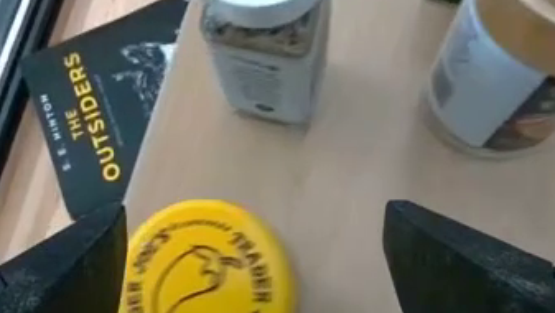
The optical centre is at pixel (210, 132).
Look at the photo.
how far away is the book from the gripper's fingertips in x, y and z? use cm and camera axes x forward, y left, z up, measuring from the fingertips.
=> (31.3, 8.8, 3.4)
